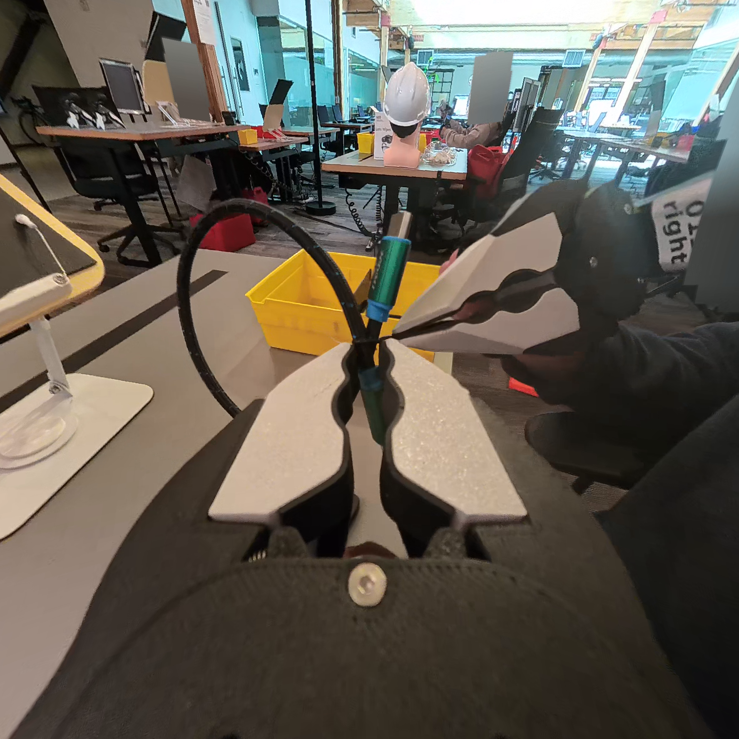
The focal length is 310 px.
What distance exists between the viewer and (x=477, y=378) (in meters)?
1.56

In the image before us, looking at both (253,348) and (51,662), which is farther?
(253,348)

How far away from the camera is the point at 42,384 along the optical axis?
460mm

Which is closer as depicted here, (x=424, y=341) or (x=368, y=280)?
(x=424, y=341)

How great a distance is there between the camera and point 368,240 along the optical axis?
3024mm

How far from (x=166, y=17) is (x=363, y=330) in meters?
2.88

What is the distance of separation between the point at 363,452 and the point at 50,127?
2.91 meters

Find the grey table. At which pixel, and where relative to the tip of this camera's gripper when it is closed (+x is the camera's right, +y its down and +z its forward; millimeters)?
[168, 360], offset (-332, -5, 370)

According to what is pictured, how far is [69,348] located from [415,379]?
680 mm

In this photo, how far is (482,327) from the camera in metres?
0.14

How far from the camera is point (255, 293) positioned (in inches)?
19.04

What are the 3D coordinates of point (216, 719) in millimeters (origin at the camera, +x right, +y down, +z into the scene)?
(-18, 42, 37)

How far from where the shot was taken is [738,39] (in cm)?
409.1

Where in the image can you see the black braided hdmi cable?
[185, 305]

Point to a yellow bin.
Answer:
[304, 304]

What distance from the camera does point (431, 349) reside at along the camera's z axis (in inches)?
5.61

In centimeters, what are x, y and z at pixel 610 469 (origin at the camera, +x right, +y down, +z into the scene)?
(23.3, 9.7, 30.0)

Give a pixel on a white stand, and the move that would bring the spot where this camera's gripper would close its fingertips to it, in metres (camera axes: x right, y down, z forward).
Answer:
(60, 400), offset (-0.426, 0.054, 0.284)

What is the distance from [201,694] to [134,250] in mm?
3489

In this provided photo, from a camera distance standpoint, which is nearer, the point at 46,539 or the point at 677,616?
the point at 677,616

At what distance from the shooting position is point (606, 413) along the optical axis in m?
0.31
